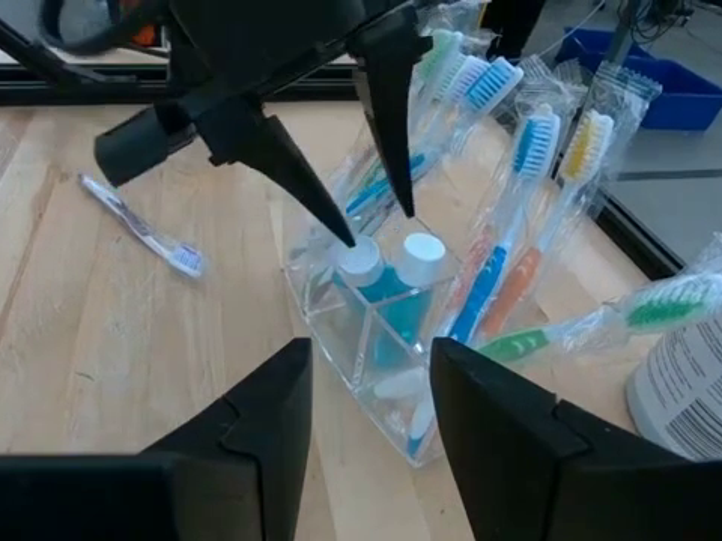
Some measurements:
Input: Are my fingertips within 0.07 meters of the blue toothbrush at (537, 140)? Answer yes or no.
Output: No
